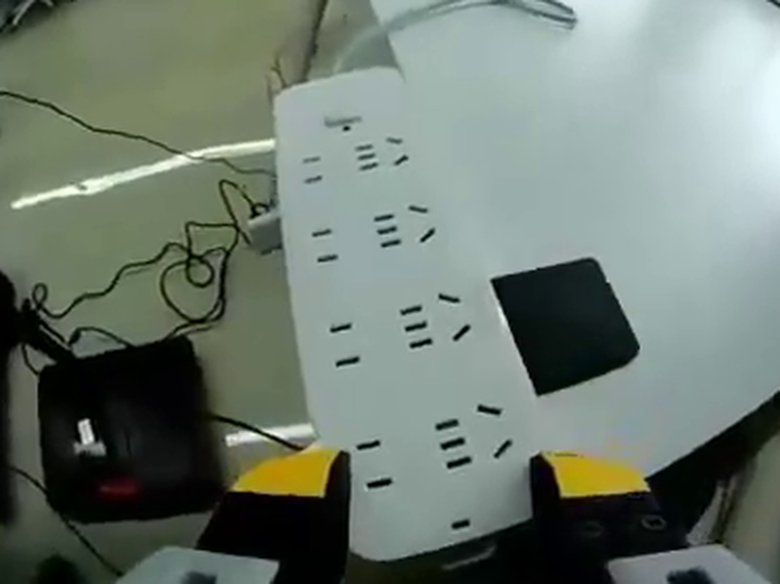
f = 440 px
i need the depth for the bench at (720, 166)
(Unit: metres) Reply in plain English.
It's roughly 0.250m from the lens.

Find the true width of the white power strip. (Unit: metres) Reply in plain English.
That'd be about 0.071m.

From the camera, how far is the white power strip? (Unit: metres) Reply in plain English.
The depth is 0.149m.

